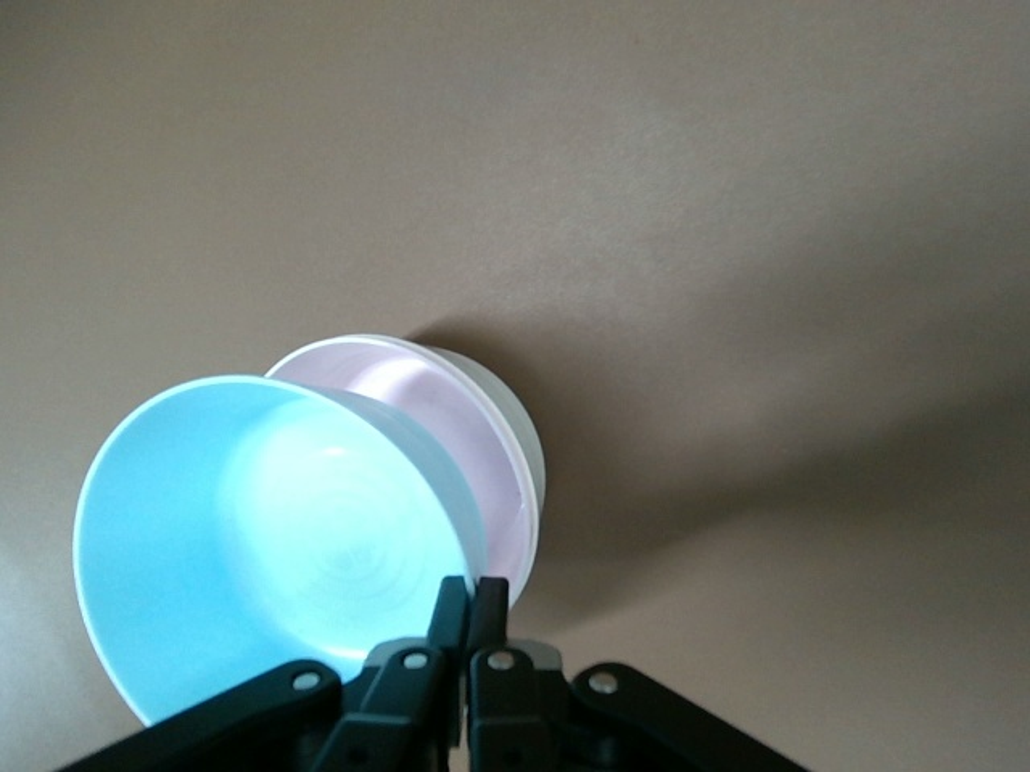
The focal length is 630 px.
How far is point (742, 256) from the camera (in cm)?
21.0
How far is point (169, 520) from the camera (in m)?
0.17
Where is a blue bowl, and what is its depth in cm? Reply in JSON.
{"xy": [266, 523], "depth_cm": 19.1}
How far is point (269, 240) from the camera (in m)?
0.27
